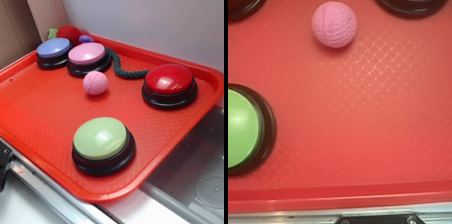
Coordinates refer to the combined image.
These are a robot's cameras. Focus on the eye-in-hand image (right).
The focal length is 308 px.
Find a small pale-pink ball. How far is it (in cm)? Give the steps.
Pixel: (334, 23)
Edges: (330, 47), (338, 2)
Span in pixels = √((338 - 330)² + (47 - 2)²) = 46 px
Real span ≈ 4.0 cm
Distance = focal length · real span / span in pixels = 308 · 4.0 / 46 = 26.8 cm
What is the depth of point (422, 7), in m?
0.284
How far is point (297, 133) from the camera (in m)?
0.291
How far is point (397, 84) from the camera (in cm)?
29.5
